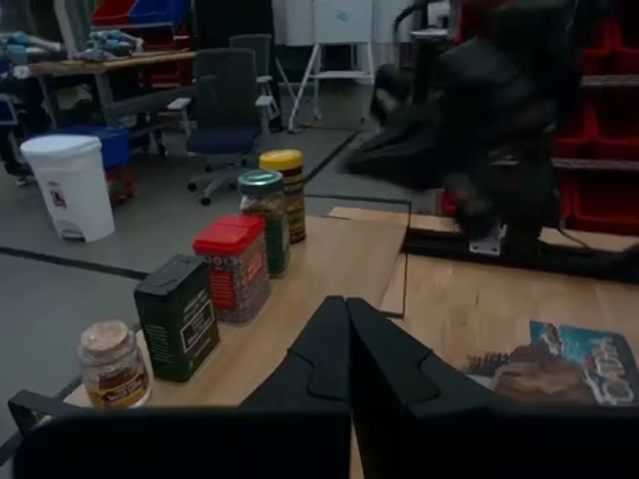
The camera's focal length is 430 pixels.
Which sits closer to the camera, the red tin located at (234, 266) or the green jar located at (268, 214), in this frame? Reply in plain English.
The red tin, I think.
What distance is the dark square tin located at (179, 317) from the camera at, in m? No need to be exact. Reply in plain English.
Close to 0.3 m.
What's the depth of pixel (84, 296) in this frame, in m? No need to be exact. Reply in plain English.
Looks like 2.1 m.
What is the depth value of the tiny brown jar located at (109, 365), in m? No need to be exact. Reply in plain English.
0.3 m, roughly.
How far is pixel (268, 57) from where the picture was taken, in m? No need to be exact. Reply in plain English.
Somewhere near 3.5 m.
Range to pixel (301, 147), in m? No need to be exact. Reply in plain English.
Around 4.4 m.
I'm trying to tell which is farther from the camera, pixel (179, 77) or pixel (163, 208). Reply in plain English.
Pixel (179, 77).
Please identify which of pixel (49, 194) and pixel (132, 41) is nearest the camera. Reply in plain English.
Pixel (49, 194) is nearer the lens.
